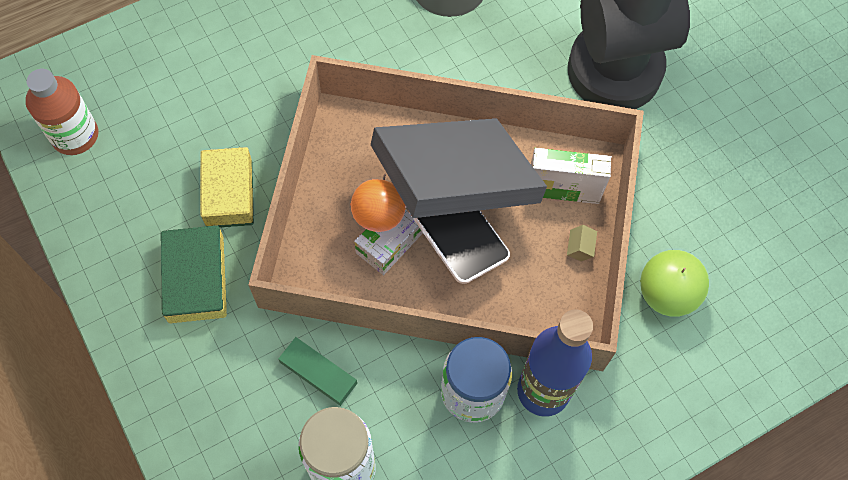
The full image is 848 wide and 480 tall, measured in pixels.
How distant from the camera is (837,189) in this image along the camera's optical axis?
3.958 feet

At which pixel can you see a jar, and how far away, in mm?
(475, 379), 1003 mm

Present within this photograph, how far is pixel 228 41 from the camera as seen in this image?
1277mm

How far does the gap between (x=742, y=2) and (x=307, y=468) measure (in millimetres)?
846

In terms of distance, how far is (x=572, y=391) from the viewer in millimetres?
1008

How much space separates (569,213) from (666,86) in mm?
226

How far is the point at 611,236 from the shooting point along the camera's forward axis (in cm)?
117.4

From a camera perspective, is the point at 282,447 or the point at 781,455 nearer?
the point at 282,447

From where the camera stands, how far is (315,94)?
1.211 meters

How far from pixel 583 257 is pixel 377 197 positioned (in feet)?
0.839

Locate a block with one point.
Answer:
(318, 371)

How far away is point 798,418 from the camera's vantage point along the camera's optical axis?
2027 mm

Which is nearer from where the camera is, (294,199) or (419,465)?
(419,465)

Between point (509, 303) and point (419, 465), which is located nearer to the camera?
point (419, 465)

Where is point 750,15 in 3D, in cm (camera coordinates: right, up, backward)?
(43.3, 29.8, -130.6)

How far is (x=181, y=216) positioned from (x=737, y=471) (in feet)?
4.324

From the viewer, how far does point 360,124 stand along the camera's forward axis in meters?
1.228

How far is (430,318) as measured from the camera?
1.054m

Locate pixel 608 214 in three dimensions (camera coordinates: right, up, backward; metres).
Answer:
(0.222, 0.031, -1.185)
